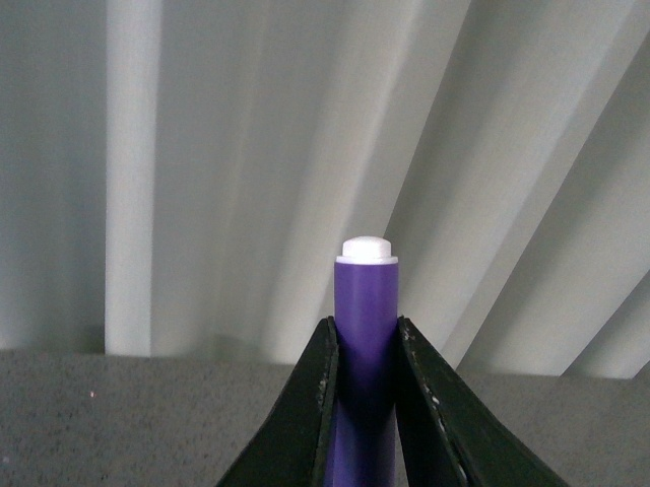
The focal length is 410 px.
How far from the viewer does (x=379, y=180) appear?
337mm

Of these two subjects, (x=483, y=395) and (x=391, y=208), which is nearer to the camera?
(x=391, y=208)

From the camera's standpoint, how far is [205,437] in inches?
12.94

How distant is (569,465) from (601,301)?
187mm

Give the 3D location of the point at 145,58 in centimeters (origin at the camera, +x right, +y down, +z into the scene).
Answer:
(-11.2, -12.0, 25.1)

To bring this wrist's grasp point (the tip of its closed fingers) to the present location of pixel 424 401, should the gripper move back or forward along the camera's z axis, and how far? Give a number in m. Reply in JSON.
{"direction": "back", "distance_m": 0.031}

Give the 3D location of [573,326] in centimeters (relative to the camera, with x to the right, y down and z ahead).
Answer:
(30.5, 9.4, 49.3)

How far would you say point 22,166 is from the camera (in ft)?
0.99

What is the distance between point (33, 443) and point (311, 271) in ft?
0.82

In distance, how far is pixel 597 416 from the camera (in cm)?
49.8

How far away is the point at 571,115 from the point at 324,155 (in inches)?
7.99

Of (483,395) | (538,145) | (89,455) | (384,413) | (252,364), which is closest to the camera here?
(384,413)

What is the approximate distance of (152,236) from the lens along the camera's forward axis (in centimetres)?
31.8

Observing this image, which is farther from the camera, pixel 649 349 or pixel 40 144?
pixel 649 349

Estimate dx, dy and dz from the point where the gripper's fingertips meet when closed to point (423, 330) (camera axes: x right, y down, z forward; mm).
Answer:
(98, 66, 338)

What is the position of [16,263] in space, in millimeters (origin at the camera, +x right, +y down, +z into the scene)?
(-254, 11, 330)

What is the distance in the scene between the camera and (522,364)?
1.733 ft

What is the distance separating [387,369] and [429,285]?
13.46 inches

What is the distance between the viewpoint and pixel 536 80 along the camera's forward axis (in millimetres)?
321

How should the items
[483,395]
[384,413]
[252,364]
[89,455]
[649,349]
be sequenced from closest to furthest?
[384,413] → [89,455] → [252,364] → [483,395] → [649,349]

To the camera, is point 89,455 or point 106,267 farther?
point 106,267

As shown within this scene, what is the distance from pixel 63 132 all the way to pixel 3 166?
48 millimetres

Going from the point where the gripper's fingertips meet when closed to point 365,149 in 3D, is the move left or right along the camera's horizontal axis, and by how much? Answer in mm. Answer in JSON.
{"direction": "right", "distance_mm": 23}

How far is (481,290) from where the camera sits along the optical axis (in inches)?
16.05

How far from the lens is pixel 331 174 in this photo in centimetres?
34.5

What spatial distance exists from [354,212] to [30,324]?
0.31 metres

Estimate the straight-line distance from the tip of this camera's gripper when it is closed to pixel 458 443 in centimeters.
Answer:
4.3
